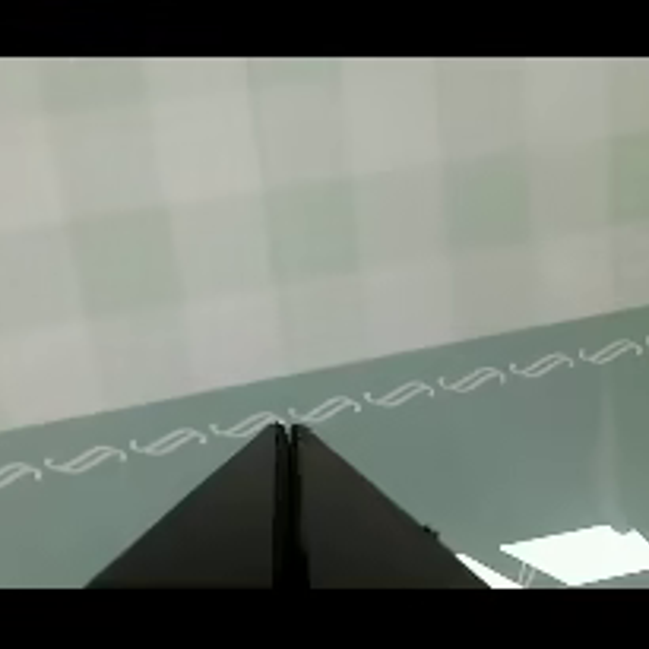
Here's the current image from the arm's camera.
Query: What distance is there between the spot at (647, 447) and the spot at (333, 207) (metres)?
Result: About 0.202 metres
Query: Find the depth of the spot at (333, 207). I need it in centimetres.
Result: About 32.3 centimetres
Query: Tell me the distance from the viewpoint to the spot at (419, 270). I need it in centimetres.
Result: About 33.8 centimetres
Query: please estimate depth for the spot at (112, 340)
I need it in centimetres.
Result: About 31.3 centimetres
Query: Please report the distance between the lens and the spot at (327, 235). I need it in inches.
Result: About 12.8 inches
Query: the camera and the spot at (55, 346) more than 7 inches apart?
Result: Yep
